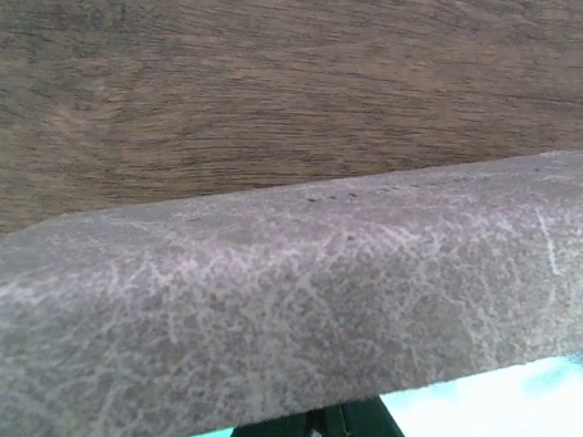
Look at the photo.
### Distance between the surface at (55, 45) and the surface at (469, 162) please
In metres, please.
0.113 m.

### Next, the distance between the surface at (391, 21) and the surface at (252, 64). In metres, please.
0.042 m.

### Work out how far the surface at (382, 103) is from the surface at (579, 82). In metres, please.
0.064 m.

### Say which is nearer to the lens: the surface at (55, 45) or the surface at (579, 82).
The surface at (55, 45).

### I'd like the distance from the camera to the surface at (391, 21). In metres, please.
0.138 m.

